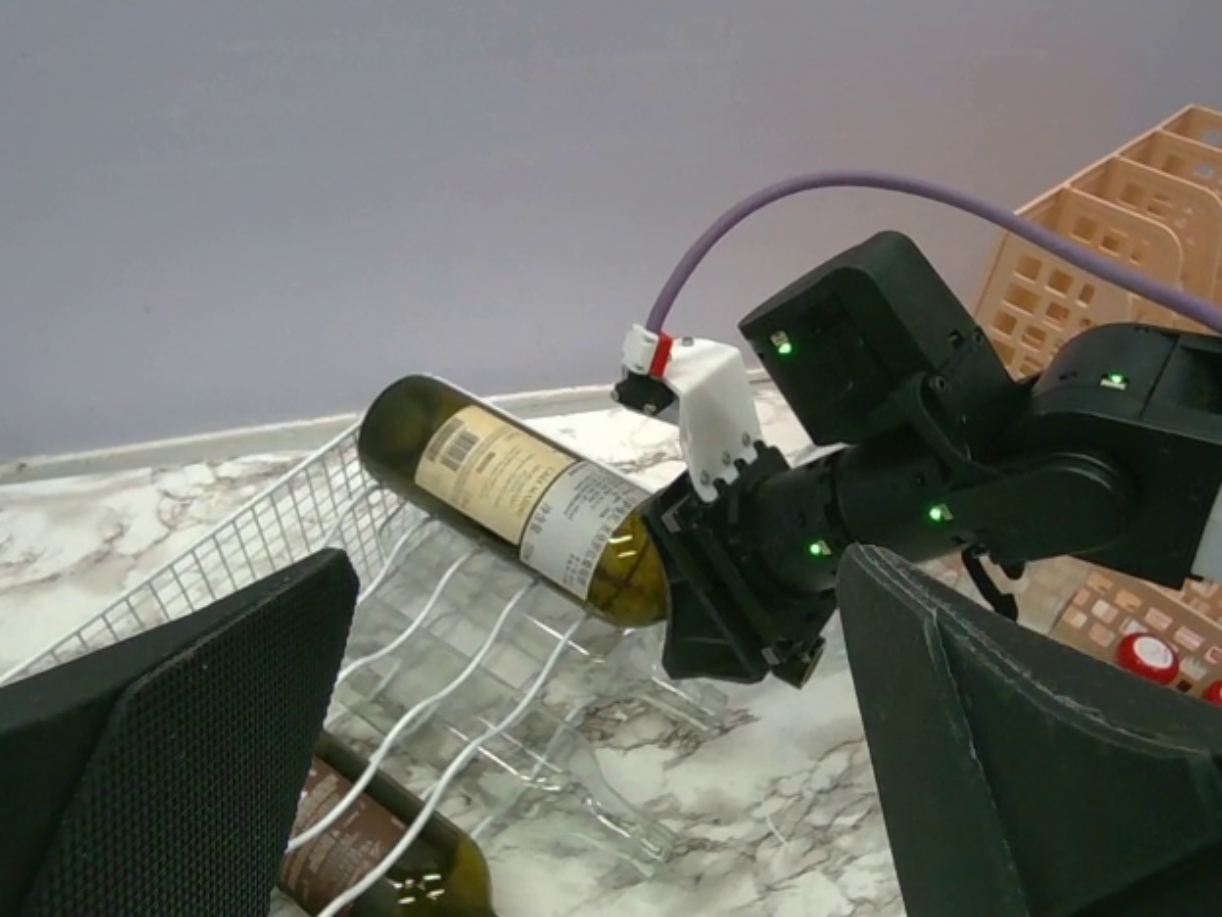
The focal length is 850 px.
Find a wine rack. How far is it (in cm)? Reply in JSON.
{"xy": [480, 663], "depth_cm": 58.1}
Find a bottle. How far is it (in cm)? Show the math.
Position in the image: (510, 486)
Edge pixels: (495, 549), (559, 445)
Size in the image = sqrt((559 - 495)^2 + (549 - 445)^2) = 122 px
Physical size: about 6.8 cm
Depth = focal length * physical size / size in the image = 850 * 6.8 / 122 = 47.4 cm
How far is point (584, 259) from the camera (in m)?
0.715
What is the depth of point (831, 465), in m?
0.349
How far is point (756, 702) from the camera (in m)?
0.576
